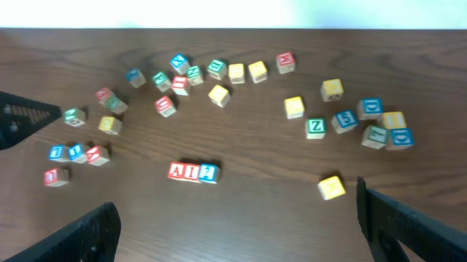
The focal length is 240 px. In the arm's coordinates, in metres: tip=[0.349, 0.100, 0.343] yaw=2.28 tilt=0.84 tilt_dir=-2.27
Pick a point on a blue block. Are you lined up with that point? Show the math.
Blue block: at (401, 134)
Going straight down, the gripper lands at: (265, 227)
Gap right in the image: about 0.237 m
Gap up in the image: about 0.147 m
Image right, in the arm's axes = (cos(yaw), sin(yaw)) = (cos(2.28), sin(2.28)) = (-0.651, 0.759)
Image up, in the arm's axes = (-sin(yaw), cos(yaw)) = (-0.759, -0.651)
Move = gap right * image right + gap up * image up = 0.237 * (-0.651, 0.759) + 0.147 * (-0.759, -0.651) = (-0.266, 0.084) m
Target = tip + move = (0.349, 0.100) + (-0.266, 0.084) = (0.083, 0.184) m
Length of the move = sqrt((-0.266)^2 + 0.084^2) = 0.279 m
Lined up (within 0.02 m)? 0.279 >= 0.02, so no
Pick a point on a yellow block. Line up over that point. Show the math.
Yellow block: at (331, 186)
Going straight down, the gripper lands at: (265, 227)
Gap right in the image: about 0.112 m
Gap up in the image: about 0.062 m
Image right, in the arm's axes = (cos(yaw), sin(yaw)) = (cos(2.28), sin(2.28)) = (-0.651, 0.759)
Image up, in the arm's axes = (-sin(yaw), cos(yaw)) = (-0.759, -0.651)
Move = gap right * image right + gap up * image up = 0.112 * (-0.651, 0.759) + 0.062 * (-0.759, -0.651) = (-0.120, 0.045) m
Target = tip + move = (0.349, 0.100) + (-0.120, 0.045) = (0.229, 0.145) m
Length of the move = sqrt((-0.120)^2 + 0.045^2) = 0.128 m
Lined up to begin with (within 0.02 m)? 0.128 >= 0.02, so no
